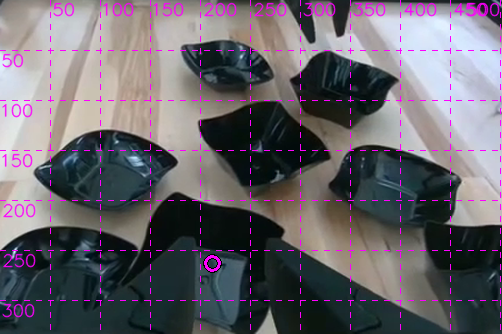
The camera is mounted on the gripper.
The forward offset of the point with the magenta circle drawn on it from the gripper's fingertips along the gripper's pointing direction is 139 millimeters.
